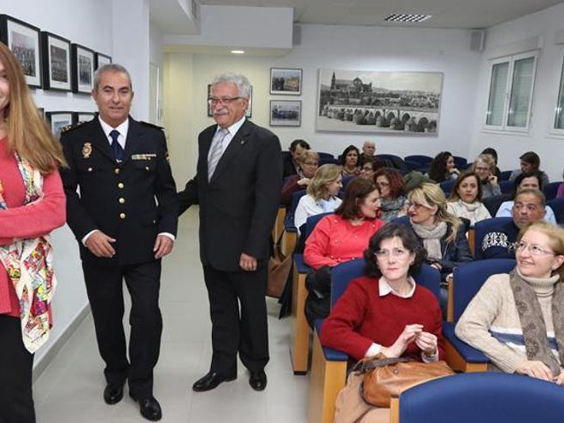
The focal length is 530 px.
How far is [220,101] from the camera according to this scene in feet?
8.28

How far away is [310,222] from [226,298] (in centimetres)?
85

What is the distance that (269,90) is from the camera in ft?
29.7

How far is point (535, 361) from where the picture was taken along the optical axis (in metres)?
2.13

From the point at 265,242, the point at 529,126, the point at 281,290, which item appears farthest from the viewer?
the point at 529,126

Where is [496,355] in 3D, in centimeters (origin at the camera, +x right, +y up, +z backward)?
(84, -57, -212)

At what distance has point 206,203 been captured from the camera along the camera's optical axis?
2.66 metres

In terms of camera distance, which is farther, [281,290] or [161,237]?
[281,290]

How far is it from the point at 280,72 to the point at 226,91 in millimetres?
6757

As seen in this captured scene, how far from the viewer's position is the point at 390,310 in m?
2.18

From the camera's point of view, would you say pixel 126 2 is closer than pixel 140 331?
No

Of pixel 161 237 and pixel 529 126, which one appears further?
pixel 529 126

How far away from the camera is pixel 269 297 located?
4344 mm

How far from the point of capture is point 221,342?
2.88 metres

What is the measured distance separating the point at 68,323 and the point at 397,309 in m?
2.28

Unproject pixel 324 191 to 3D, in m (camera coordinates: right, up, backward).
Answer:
(0.32, 0.15, -4.04)

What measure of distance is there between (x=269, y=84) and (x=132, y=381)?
23.4 ft

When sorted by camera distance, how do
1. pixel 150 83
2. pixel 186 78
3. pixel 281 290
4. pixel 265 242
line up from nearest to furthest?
pixel 265 242 → pixel 281 290 → pixel 150 83 → pixel 186 78

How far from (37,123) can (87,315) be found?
2.46 m

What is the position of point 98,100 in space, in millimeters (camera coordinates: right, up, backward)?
(-828, 502, -2335)

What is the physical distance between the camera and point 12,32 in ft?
8.08

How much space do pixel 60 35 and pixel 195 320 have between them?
214 cm

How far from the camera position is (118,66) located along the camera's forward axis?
7.73ft
